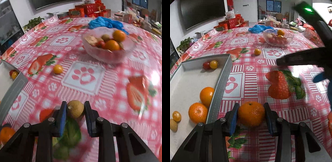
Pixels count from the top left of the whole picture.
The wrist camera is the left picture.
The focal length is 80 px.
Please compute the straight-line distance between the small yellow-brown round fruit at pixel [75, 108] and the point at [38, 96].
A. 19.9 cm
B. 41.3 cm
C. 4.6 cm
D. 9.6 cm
D
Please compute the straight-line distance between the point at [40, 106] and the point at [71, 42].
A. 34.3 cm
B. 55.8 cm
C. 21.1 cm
C
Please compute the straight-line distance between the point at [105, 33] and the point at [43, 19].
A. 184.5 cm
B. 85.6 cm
A
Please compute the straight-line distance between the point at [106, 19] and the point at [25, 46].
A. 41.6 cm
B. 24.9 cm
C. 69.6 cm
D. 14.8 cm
A
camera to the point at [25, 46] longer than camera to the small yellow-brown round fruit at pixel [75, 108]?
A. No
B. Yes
B
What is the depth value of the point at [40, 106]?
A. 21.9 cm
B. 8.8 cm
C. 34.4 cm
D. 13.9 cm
D
